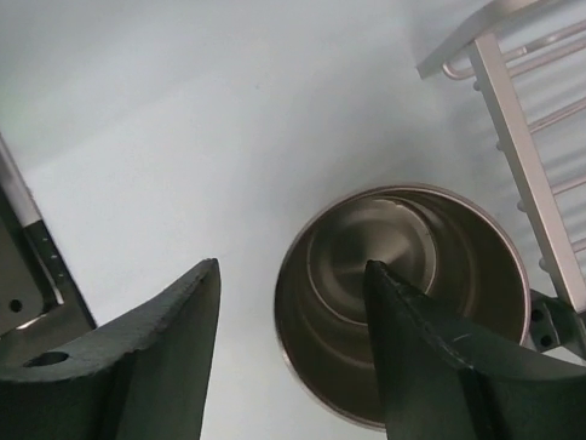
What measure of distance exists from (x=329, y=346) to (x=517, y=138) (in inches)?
4.02

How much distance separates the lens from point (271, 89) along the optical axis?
8.85 inches

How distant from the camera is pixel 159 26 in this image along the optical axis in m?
0.226

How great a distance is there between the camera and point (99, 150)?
233 mm

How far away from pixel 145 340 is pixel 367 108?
0.554ft

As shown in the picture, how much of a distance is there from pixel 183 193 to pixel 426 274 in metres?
0.123

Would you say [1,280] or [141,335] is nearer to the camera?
[141,335]

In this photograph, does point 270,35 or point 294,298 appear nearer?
point 294,298

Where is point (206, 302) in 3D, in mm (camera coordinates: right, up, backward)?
(-22, -21, -120)

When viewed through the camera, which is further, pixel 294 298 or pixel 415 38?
pixel 415 38

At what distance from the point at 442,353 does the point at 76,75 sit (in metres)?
0.222

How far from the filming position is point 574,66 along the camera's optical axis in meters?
0.214

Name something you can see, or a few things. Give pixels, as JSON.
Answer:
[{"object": "steel cup", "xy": [465, 253]}]

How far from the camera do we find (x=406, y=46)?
219mm

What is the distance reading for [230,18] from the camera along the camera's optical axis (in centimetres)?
22.4

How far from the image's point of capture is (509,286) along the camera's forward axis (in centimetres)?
15.1

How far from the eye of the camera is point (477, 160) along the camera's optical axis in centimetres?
22.1

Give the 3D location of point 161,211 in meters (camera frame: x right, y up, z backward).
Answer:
(-0.064, 0.004, -0.233)
